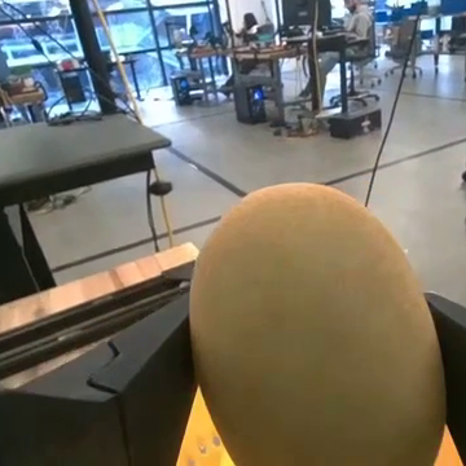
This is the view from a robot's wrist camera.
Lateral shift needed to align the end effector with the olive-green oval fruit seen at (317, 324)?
left by 0.003 meters

